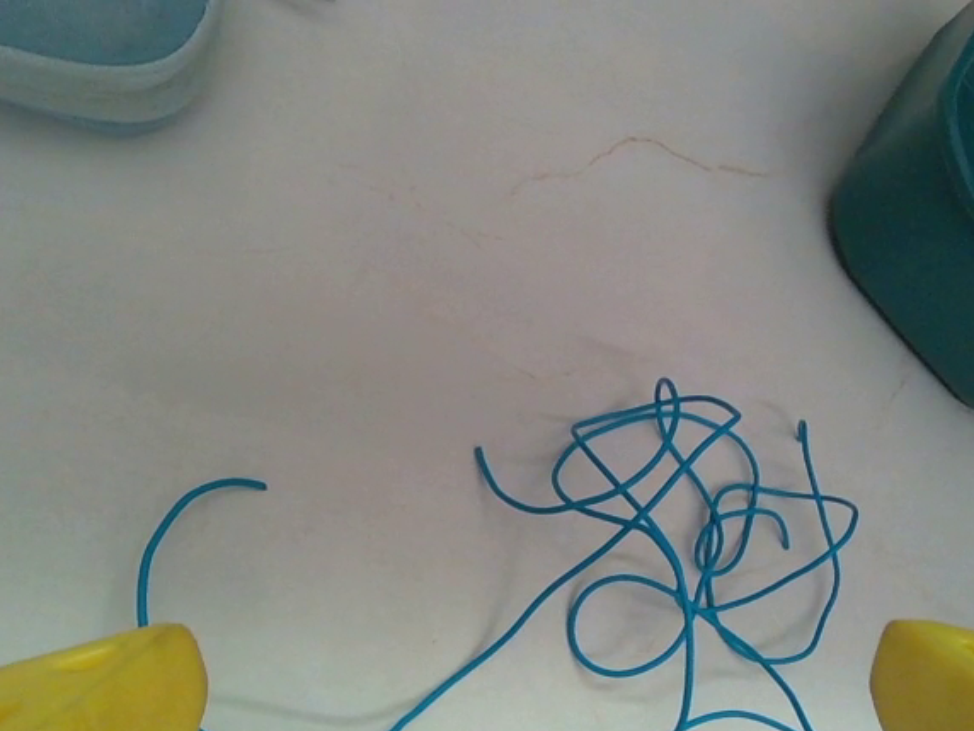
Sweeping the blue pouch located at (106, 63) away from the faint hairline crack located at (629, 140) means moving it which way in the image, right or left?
left
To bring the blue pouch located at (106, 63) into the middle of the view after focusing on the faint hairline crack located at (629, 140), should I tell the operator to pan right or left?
left
